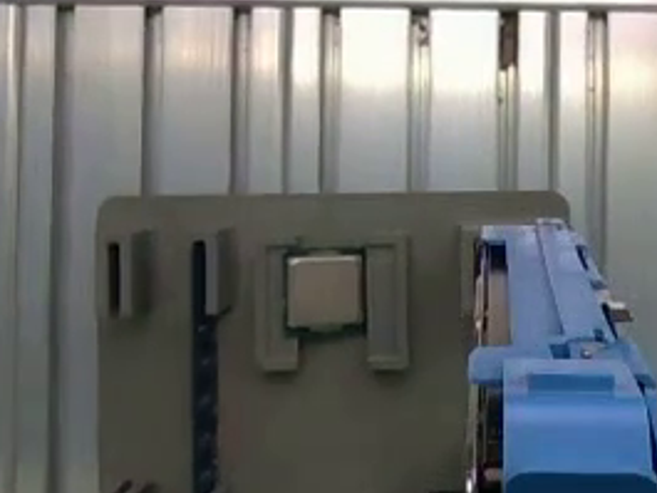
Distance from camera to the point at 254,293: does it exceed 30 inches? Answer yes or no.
no
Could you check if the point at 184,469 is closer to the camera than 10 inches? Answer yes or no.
no
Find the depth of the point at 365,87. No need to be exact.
about 17 inches
